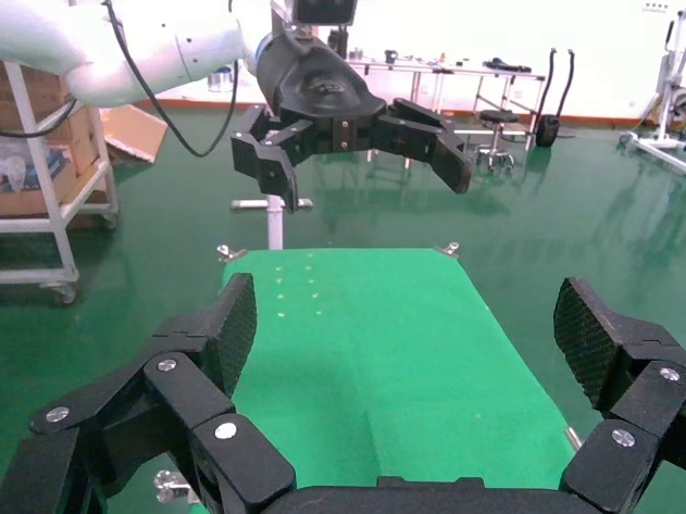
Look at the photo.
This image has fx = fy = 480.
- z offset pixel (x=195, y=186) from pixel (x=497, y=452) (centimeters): 272
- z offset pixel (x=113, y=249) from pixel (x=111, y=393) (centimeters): 261
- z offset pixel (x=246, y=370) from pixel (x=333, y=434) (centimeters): 14
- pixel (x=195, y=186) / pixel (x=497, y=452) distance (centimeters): 313
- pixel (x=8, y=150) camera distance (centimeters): 213
